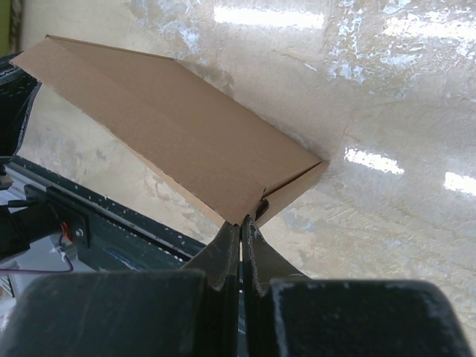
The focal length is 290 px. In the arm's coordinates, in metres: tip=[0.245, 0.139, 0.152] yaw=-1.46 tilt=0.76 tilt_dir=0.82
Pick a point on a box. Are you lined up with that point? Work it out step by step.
Box: pixel (232, 163)
Going straight down, the gripper lands at: (302, 175)
Offset right in the image: about -0.017 m
Offset up in the image: about 0.022 m
Image right, in the arm's axes = (cos(yaw), sin(yaw)) = (cos(-1.46), sin(-1.46)) = (0.111, -0.994)
Image up, in the arm's axes = (-sin(yaw), cos(yaw)) = (0.994, 0.111)
Move = offset right * image right + offset up * image up = -0.017 * (0.111, -0.994) + 0.022 * (0.994, 0.111) = (0.020, 0.019) m
Target = tip + move = (0.245, 0.139) + (0.020, 0.019) = (0.265, 0.158) m
Length of the move = sqrt(0.020^2 + 0.019^2) = 0.028 m
Lined up (within 0.02 m)? 0.028 >= 0.02, so no
